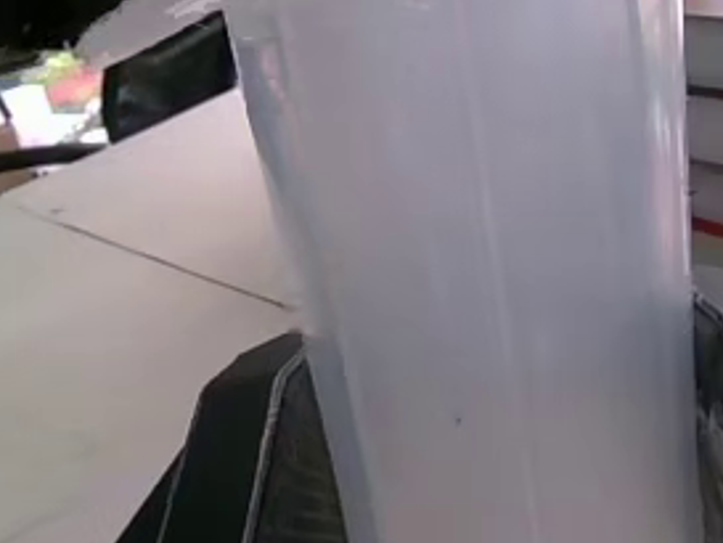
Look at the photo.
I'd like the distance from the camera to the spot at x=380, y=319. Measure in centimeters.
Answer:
About 8.0 cm.
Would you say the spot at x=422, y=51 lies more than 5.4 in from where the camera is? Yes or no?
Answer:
No.
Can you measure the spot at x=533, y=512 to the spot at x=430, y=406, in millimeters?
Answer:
About 13 mm.
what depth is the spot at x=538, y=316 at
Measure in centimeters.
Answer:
About 7.9 cm.
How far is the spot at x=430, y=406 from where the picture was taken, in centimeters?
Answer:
About 8.2 cm.
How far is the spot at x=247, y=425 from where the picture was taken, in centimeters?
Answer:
About 8.0 cm.
